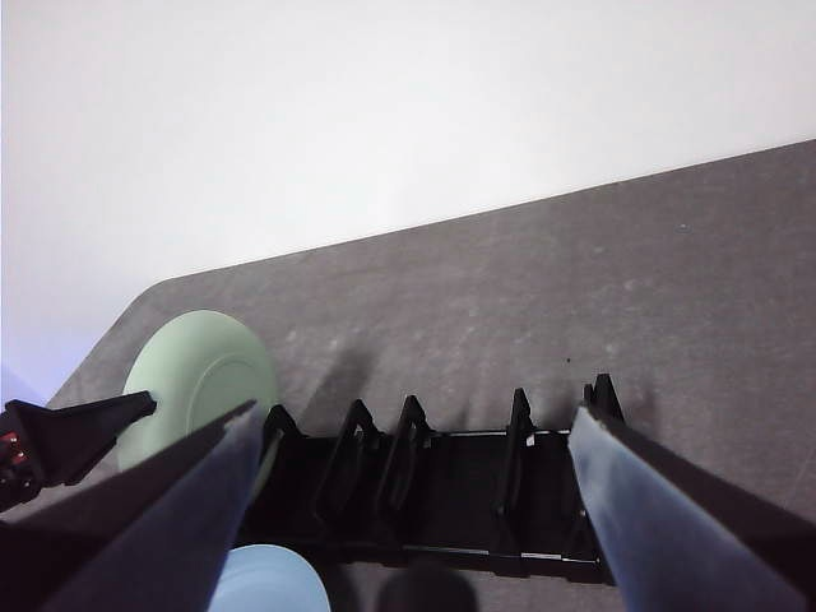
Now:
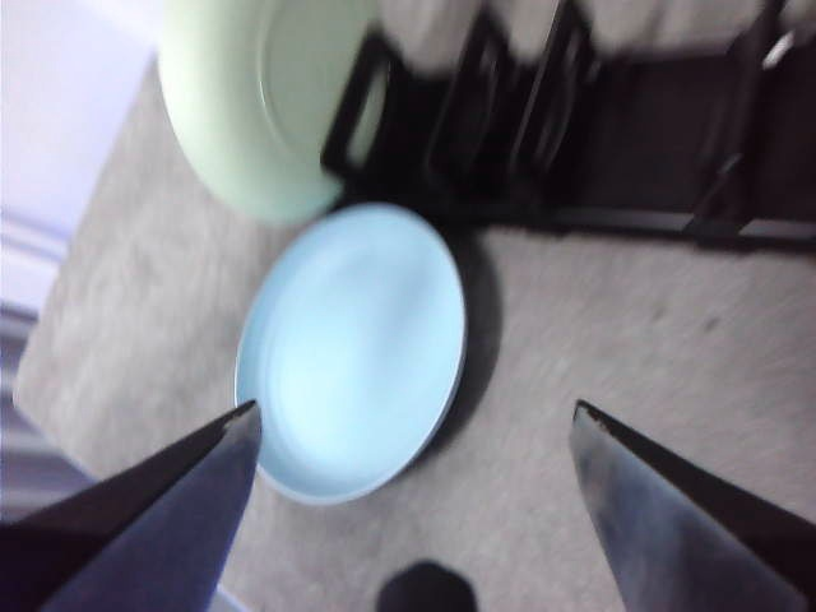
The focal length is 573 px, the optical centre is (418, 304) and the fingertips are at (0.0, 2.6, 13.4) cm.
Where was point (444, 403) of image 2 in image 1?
out of view
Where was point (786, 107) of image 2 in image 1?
[541, 471]
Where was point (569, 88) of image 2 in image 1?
[412, 453]
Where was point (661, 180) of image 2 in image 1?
[470, 523]
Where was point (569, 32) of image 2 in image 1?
[413, 415]
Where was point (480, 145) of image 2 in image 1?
[350, 493]
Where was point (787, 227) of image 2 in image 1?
[545, 558]
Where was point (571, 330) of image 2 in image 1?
out of view
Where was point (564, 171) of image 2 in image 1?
[409, 513]
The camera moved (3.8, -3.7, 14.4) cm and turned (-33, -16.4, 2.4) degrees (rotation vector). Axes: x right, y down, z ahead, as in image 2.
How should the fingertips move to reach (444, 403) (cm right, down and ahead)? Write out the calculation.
Match in image 1: out of view, so can't triangulate
Depth by eye ≈ 32.0 cm
Right of the camera = (x − centre x) × depth / focal length = (444 − 418) × 32.0 / 573 = 1.5 cm
Down from the camera = (y − centre y) × depth / focal length = (403 − 304) × 32.0 / 573 = 5.5 cm
From the fingertips = (right, down, depth) − fingertips = (1.5, 5.5, 32.0) − (0.0, 2.6, 13.4) = (1.5, 2.9, 18.6) cm
Between the fingers? no
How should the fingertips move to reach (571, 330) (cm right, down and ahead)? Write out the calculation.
Match in image 1: out of view, so can't triangulate
Depth by eye ≈ 31.5 cm
Right of the camera = (x − centre x) × depth / focal length = (571 − 418) × 31.5 / 573 = 8.4 cm
Down from the camera = (y − centre y) × depth / focal length = (330 − 304) × 31.5 / 573 = 1.4 cm
From the fingertips = (right, down, depth) − fingertips = (8.4, 1.4, 31.5) − (0.0, 2.6, 13.4) = (8.4, -1.2, 18.1) cm
Between the fingers? no
